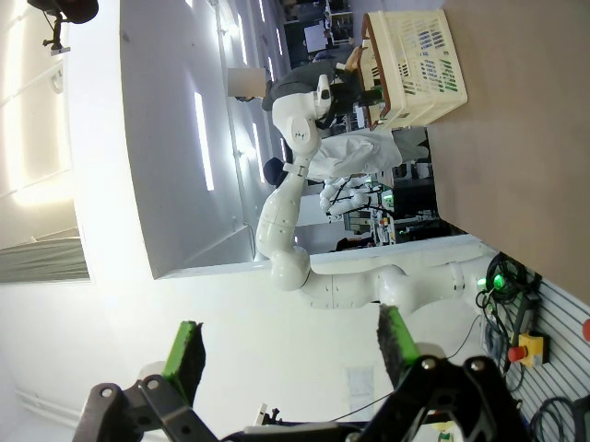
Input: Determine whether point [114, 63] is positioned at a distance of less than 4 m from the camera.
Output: yes
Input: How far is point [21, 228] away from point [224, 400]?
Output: 2.78 m
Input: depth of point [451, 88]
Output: 0.67 m
